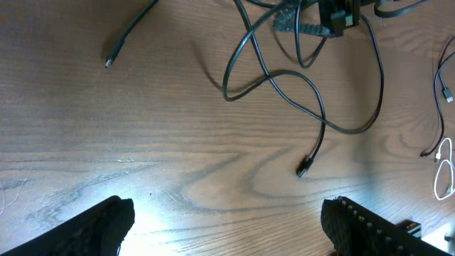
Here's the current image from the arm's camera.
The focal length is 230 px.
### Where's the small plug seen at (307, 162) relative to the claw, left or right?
Right

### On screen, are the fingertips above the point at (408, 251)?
Yes

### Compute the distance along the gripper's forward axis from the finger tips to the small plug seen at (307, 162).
Roughly 22.9 centimeters

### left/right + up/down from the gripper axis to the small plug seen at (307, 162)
12.2 centimeters to the right / 13.4 centimeters down

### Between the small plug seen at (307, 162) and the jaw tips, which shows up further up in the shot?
The small plug seen at (307, 162)

